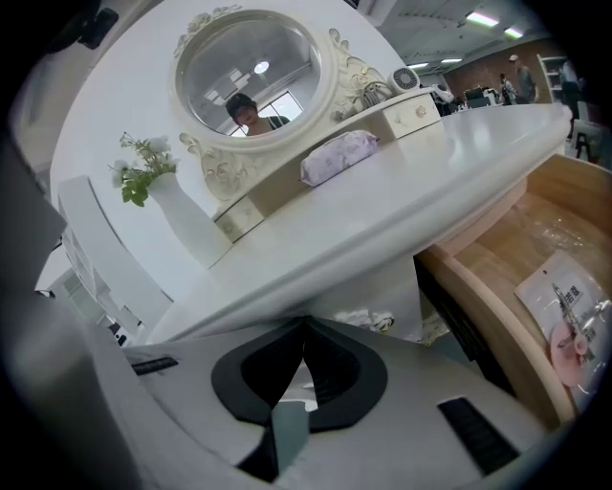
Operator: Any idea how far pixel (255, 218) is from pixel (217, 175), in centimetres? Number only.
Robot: 21.8
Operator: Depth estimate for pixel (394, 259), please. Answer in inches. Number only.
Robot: 2.6
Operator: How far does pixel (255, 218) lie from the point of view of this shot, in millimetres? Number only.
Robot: 349
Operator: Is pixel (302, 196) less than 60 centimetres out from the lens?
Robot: Yes.
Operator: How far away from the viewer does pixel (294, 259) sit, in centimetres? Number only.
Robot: 8.9
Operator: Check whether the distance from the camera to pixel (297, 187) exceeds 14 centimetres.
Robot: Yes.
